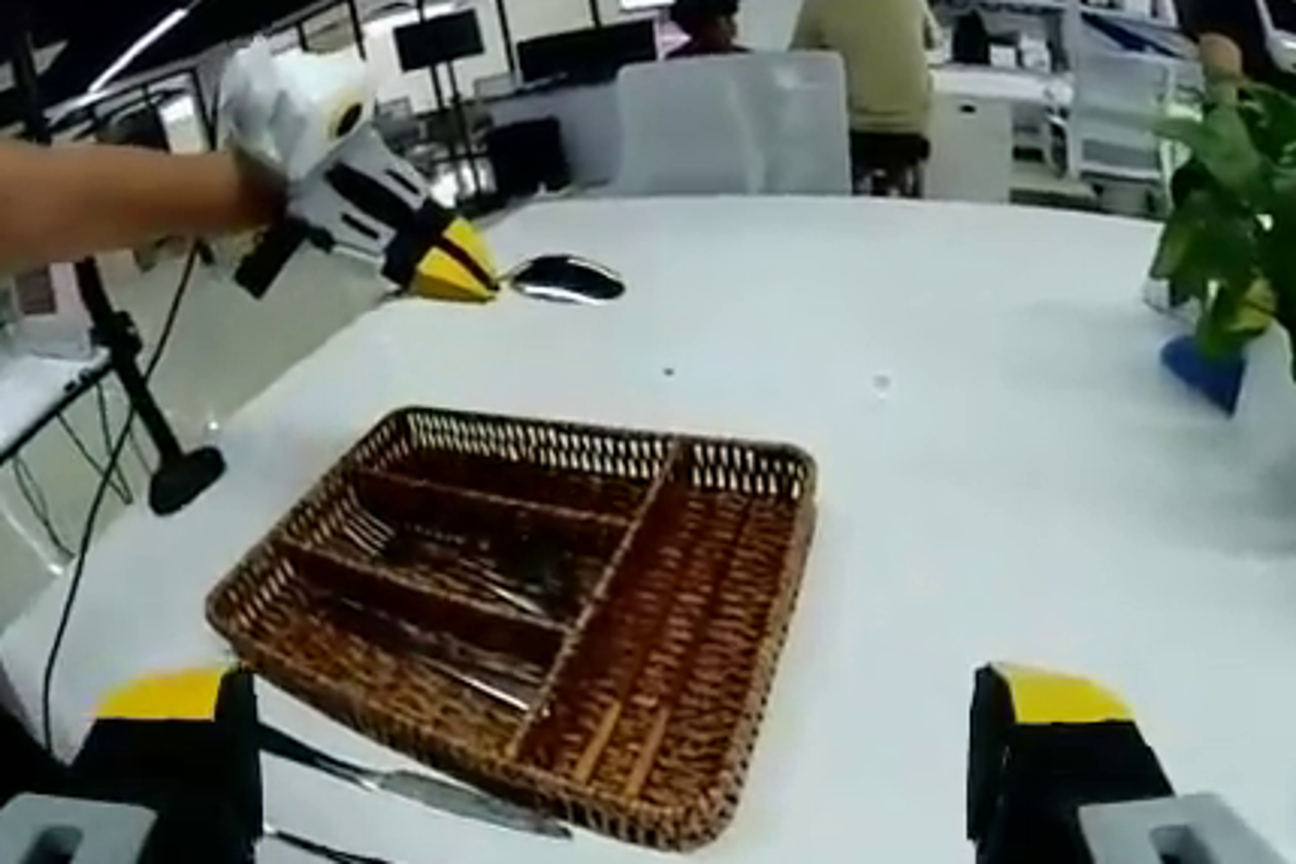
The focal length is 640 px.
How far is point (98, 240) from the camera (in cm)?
30.5
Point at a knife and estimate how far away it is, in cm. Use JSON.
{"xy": [412, 786], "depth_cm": 28.9}
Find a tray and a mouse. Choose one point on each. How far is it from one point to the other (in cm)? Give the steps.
Tray: at (738, 638), depth ~ 33.9 cm
Mouse: at (572, 276), depth ~ 34.4 cm
Offset across the image ~ 22.3 cm
Depth offset = 34.4 - 33.9 = 0.5 cm
Straight-line distance = sqrt(offset across the image**2 + depth offset**2) = sqrt(22.3**2 + 0.5**2) = 22.3 cm
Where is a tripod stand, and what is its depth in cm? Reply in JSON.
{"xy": [185, 478], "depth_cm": 56.3}
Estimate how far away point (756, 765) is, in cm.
27.3
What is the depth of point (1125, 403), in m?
0.425
